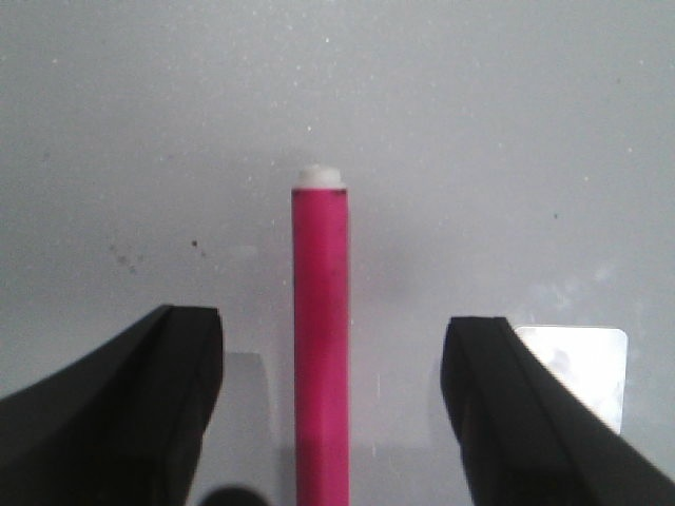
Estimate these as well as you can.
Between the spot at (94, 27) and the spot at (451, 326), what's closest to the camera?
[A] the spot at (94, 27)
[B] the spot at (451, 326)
[B]
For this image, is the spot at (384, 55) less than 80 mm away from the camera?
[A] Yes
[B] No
[B]
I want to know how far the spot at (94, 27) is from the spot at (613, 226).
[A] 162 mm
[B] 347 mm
[A]
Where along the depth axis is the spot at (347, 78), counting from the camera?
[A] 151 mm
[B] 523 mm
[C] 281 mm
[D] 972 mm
[A]
